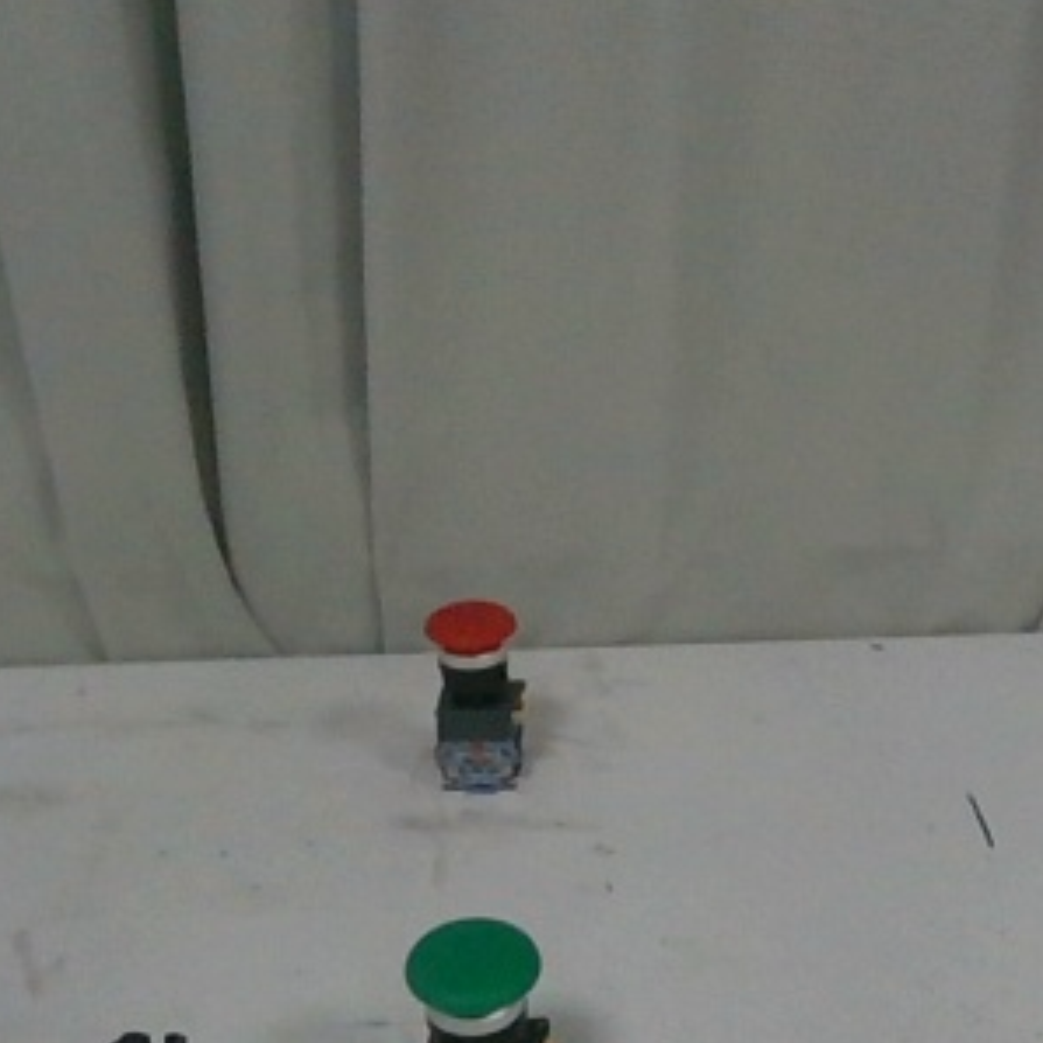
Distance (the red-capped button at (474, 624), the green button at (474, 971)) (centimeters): 21.7
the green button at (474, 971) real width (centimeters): 3.7
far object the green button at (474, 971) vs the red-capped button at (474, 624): red-capped button
